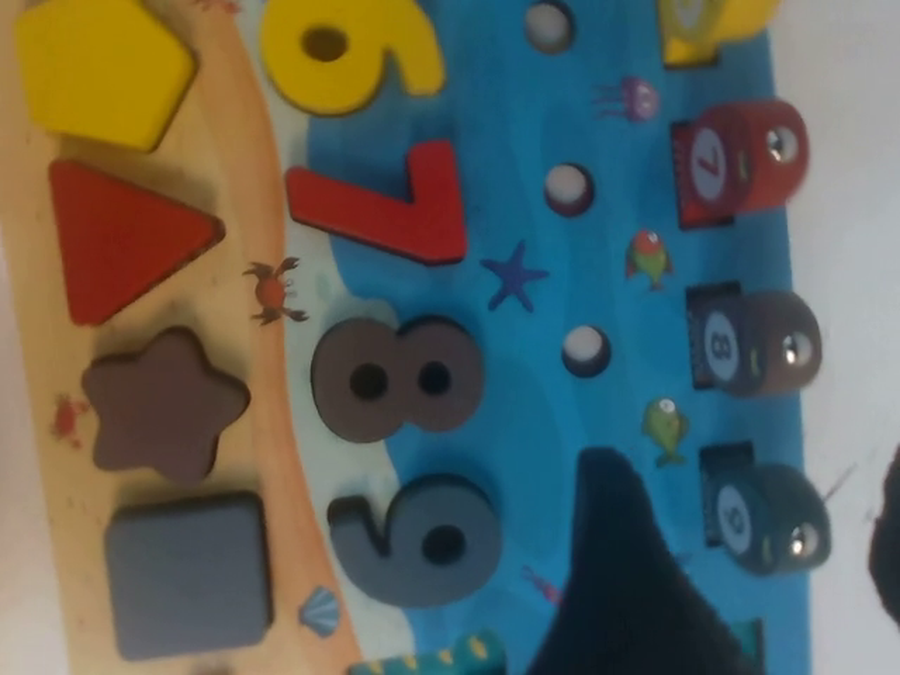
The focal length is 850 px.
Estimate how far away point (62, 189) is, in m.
0.184
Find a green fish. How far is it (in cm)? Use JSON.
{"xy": [667, 428], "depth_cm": 20.7}
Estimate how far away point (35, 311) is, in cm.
18.8
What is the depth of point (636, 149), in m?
0.201
